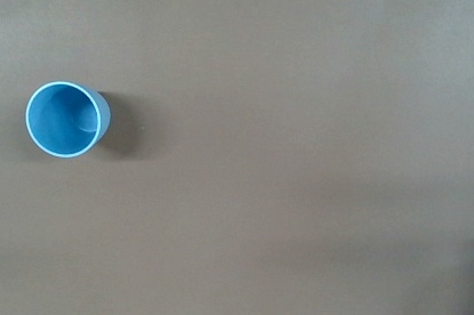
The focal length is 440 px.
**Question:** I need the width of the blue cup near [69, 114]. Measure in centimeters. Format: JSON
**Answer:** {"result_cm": 8.3}

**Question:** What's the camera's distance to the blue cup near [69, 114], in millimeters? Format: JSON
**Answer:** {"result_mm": 550}

